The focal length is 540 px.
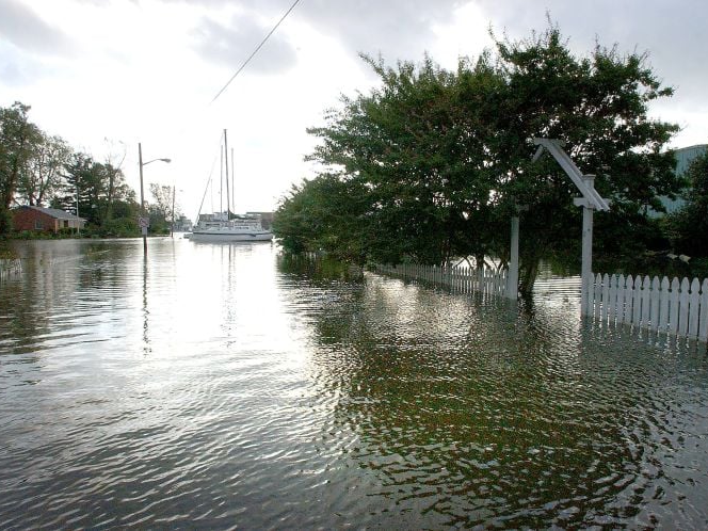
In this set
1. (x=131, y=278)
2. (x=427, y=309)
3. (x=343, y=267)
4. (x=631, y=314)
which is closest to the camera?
(x=631, y=314)

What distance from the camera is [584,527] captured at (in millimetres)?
3205

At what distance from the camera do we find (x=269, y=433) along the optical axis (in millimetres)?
4618

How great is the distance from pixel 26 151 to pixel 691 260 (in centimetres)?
7214

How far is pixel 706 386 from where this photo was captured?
5.96m

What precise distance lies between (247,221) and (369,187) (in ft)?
208

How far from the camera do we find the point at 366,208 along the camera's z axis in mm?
16778

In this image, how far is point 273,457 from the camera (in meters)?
4.13

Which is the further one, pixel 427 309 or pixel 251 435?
pixel 427 309

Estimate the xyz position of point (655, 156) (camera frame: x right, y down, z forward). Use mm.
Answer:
(7166, -2600, 12860)

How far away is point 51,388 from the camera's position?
5.92m

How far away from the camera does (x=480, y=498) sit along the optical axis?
11.6ft

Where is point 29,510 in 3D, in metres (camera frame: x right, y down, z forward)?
(-2.02, 1.52, 3.42)

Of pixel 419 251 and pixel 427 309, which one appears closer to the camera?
pixel 427 309

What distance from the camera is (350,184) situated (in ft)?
56.3

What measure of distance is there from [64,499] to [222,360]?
3.68 m

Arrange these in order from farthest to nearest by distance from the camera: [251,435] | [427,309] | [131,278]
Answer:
[131,278]
[427,309]
[251,435]

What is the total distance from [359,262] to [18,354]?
1440cm

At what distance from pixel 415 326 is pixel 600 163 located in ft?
22.0

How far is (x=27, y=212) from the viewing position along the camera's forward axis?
77561 mm

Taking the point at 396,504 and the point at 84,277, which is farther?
the point at 84,277

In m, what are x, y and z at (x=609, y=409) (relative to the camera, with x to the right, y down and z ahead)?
(2.45, 1.39, 5.19)

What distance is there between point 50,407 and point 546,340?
6794 millimetres
